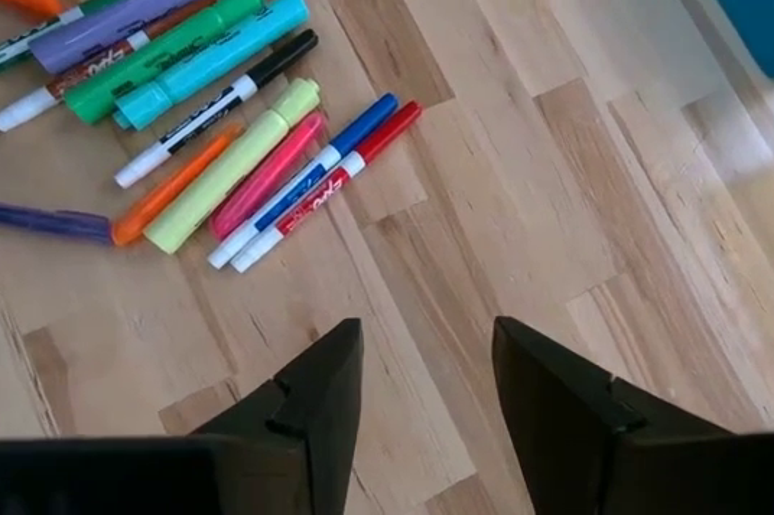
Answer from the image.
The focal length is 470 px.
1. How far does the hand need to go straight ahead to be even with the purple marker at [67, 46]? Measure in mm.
about 179 millimetres
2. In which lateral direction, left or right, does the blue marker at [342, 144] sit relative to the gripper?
left
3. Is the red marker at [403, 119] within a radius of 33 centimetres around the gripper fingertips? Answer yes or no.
yes
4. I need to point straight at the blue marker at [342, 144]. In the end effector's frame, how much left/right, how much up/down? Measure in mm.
35 millimetres to the left, then 22 millimetres up
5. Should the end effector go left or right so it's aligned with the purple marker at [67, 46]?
left
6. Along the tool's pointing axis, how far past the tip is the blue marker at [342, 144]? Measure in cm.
about 17.2 centimetres
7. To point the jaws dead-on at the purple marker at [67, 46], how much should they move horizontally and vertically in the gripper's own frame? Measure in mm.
184 millimetres to the left, then 74 millimetres up
